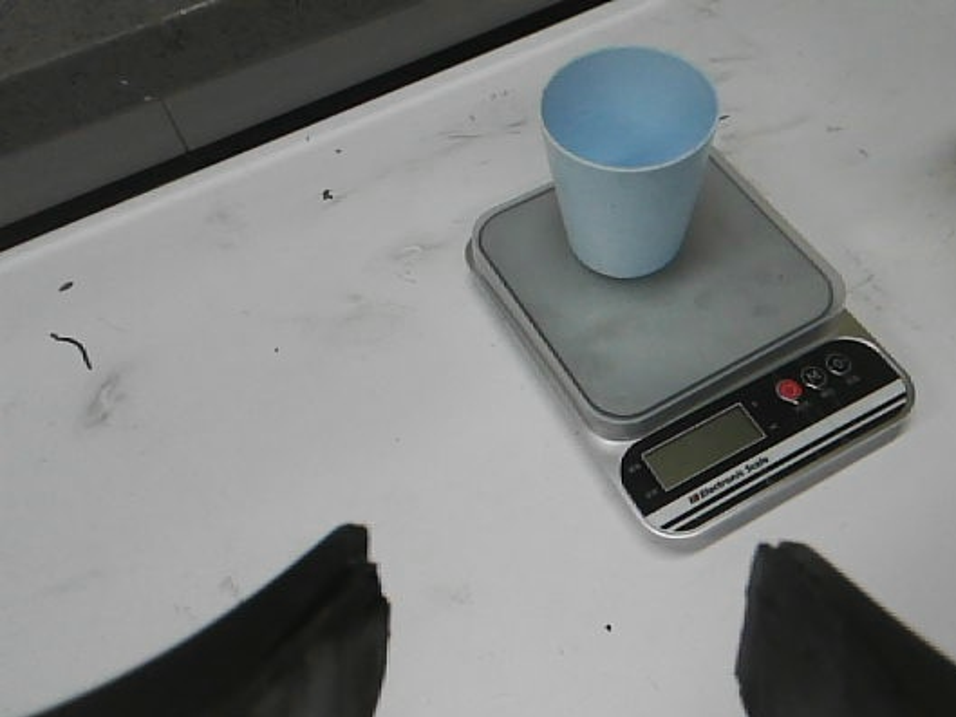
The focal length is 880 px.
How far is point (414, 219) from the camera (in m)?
0.501
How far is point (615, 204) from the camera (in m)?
0.370
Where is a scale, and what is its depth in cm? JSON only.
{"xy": [720, 378], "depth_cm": 39.9}
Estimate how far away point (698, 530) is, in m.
0.378
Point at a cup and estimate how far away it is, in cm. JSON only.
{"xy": [627, 112], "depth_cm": 40.3}
